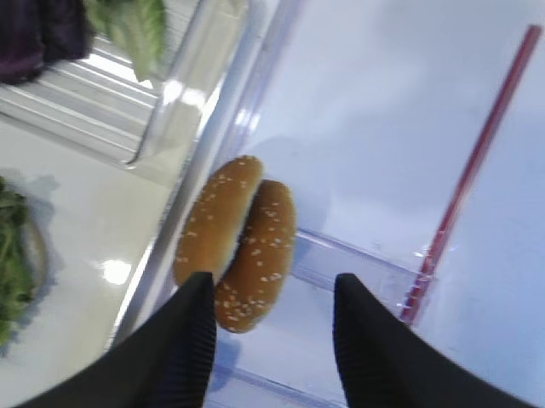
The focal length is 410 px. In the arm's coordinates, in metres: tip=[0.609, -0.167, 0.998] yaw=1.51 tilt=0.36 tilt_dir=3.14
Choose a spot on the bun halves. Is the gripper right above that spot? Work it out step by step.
Bun halves: at (238, 253)
Going straight down, the gripper lands at: (276, 250)
Gap right in the image ≈ -0.020 m
Gap up in the image ≈ -0.003 m
Image right, in the arm's axes = (cos(yaw), sin(yaw)) = (cos(1.51), sin(1.51)) = (0.061, 0.998)
Image up, in the arm's axes = (-sin(yaw), cos(yaw)) = (-0.998, 0.061)
Move = gap right * image right + gap up * image up = -0.020 * (0.061, 0.998) + (-0.003) * (-0.998, 0.061) = (0.002, -0.020) m
Goal = tip + move = (0.609, -0.167) + (0.002, -0.020) = (0.611, -0.187) m
Length of the move = sqrt(0.002^2 + (-0.020)^2) = 0.02010 m
Lined up (within 0.02 m)? 0.02010 >= 0.02, so no
